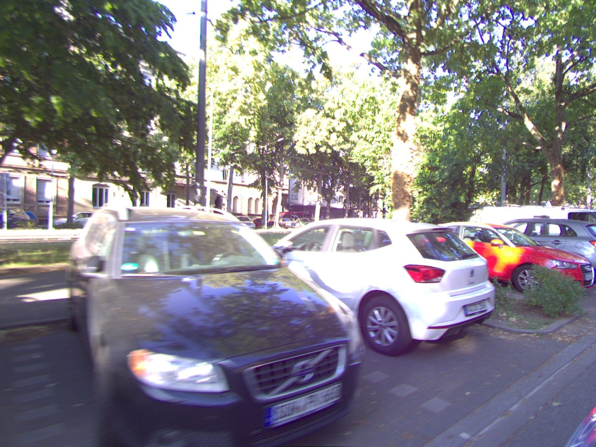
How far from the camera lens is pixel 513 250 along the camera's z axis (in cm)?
843

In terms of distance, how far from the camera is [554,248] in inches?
293

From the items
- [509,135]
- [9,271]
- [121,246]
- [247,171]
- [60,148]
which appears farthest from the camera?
[247,171]

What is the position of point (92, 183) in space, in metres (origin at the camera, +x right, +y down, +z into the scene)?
(-18.71, -3.56, 34.50)

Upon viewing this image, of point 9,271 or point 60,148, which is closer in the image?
point 9,271

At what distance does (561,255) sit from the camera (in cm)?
711

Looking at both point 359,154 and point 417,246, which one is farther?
point 359,154

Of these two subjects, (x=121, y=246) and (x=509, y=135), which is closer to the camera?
(x=121, y=246)

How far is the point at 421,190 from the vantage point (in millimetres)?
29474

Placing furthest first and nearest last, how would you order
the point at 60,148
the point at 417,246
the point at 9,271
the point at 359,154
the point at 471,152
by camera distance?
the point at 359,154 → the point at 471,152 → the point at 60,148 → the point at 9,271 → the point at 417,246

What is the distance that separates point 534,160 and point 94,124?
84.5 feet

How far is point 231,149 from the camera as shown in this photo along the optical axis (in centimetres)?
2866

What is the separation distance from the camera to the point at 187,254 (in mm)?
3331

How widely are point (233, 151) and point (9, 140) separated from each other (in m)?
20.5

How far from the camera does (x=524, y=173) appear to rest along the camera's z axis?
25.9 m

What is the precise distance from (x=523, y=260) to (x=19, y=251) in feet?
36.4

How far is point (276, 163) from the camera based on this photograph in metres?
38.6

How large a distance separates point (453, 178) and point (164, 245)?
74.2 ft

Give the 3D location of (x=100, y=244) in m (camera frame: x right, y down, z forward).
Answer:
(-2.41, 0.25, 4.62)

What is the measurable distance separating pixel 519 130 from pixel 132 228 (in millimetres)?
18682

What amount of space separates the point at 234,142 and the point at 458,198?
16.5 m

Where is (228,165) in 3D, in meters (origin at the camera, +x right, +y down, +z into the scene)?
(-5.40, -4.37, 29.17)

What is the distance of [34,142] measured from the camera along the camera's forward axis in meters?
10.3
